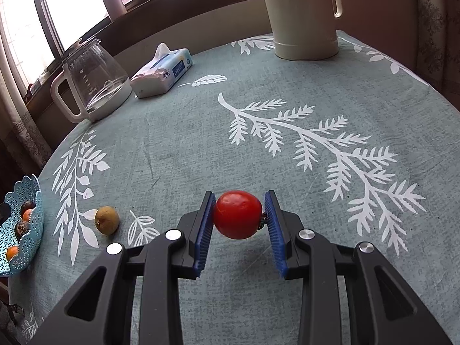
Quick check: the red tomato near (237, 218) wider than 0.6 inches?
yes
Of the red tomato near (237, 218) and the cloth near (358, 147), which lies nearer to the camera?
the red tomato
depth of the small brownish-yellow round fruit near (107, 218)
15.0 centimetres
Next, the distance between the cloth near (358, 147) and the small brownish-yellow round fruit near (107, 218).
23.7 centimetres
